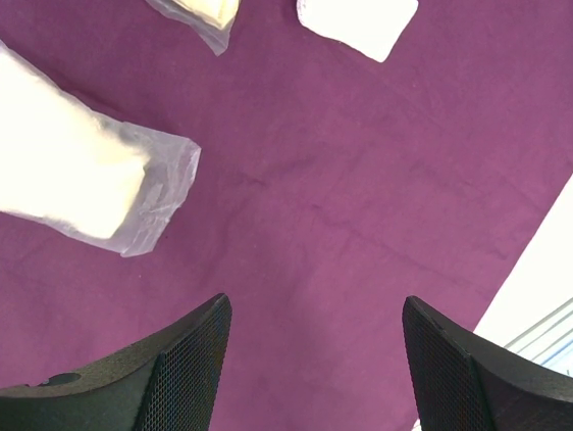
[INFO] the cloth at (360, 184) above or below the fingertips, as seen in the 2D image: Above.
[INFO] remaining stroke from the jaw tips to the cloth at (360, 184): 17 centimetres.
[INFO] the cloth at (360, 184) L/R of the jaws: Right.
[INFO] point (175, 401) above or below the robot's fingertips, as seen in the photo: Below.
